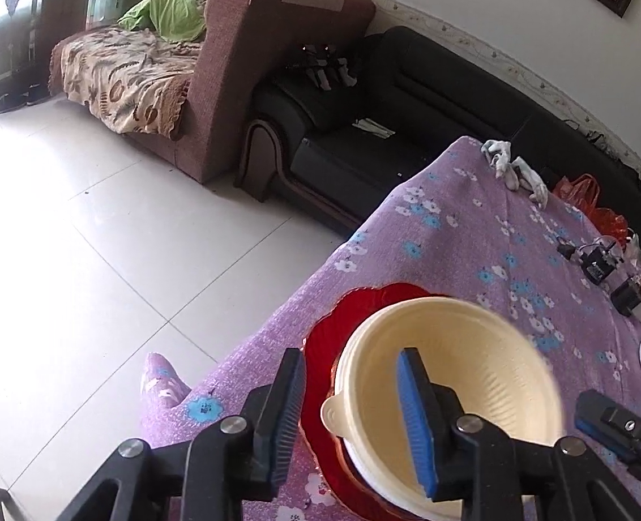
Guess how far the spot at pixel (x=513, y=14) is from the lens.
About 122.3cm from the camera.
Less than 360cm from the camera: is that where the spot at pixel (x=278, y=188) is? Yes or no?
yes
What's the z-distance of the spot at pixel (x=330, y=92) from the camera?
It's 129.3cm away.
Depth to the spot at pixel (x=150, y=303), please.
106.3cm, roughly.
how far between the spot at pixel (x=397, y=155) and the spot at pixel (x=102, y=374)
I'd say 135.9cm.
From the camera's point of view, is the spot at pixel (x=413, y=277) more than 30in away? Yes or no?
no
